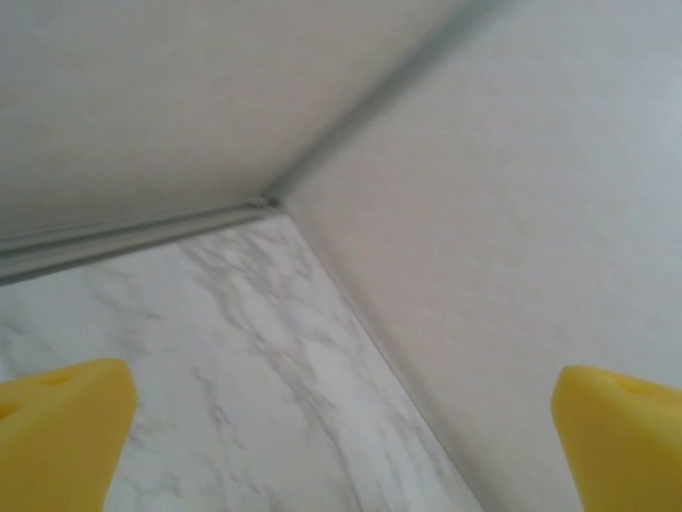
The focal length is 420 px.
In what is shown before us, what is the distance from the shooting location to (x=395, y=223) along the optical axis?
67.9 cm

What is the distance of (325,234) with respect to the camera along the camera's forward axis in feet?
2.44

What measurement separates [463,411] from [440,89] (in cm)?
51.8

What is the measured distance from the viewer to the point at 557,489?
2.152 feet

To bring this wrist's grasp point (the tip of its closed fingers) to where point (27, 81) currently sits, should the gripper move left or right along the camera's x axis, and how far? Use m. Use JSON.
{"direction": "left", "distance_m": 0.196}

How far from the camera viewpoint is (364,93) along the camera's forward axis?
0.61 metres

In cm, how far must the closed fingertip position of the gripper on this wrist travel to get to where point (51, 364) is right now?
34.3

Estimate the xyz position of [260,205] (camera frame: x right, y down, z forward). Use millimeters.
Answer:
(-135, -86, 716)

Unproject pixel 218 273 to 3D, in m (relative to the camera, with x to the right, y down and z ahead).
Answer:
(-0.153, 0.023, 0.531)

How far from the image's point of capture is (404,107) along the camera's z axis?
2.084ft

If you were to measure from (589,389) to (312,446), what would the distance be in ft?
1.53

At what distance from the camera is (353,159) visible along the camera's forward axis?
2.264 feet

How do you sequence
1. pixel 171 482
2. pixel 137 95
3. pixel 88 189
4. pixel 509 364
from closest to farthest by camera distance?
pixel 137 95 < pixel 171 482 < pixel 88 189 < pixel 509 364

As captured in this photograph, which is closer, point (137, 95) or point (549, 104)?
point (137, 95)

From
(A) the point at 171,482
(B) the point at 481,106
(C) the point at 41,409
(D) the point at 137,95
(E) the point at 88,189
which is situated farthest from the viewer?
(B) the point at 481,106

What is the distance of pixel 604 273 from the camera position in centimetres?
55.9

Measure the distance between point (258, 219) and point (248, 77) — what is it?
11.42 inches

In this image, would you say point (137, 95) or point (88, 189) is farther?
point (88, 189)

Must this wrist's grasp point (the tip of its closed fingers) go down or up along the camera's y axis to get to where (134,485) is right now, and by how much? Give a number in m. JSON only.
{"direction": "down", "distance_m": 0.158}

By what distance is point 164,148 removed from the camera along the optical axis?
42.4 centimetres

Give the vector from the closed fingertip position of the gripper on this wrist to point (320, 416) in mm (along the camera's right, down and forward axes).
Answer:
(-25, 175, 433)

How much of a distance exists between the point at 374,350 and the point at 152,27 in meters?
0.56

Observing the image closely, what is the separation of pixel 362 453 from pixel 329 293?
25.1 centimetres

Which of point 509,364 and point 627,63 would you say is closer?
point 627,63

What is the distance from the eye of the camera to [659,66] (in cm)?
48.7

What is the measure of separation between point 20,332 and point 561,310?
634mm

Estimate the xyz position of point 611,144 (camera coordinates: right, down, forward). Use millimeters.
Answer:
(347, -141, 525)
